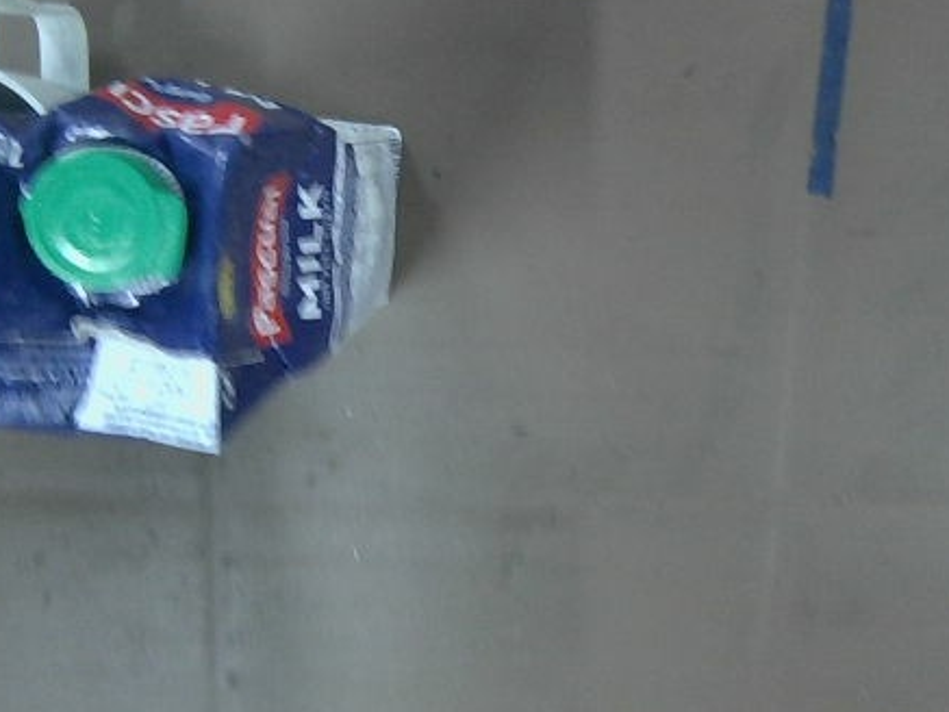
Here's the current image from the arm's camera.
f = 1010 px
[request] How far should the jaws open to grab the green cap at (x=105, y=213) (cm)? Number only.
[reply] 3.1
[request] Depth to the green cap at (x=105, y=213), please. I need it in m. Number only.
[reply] 0.196
